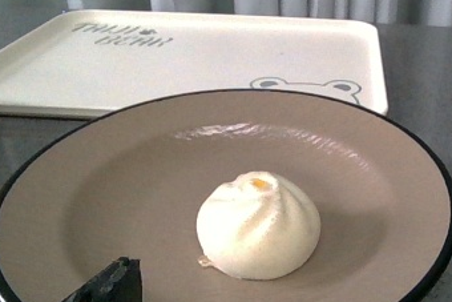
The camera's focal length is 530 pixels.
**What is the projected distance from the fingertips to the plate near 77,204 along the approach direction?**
The remaining forward travel before the fingers are even with the plate near 77,204 is 14.8 cm.

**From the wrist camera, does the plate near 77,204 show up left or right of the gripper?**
To center on the plate near 77,204, the arm must translate left.

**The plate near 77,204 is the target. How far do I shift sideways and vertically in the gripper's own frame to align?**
The alignment correction needed for the plate near 77,204 in the gripper frame is 12.5 cm to the left and 8.9 cm down.

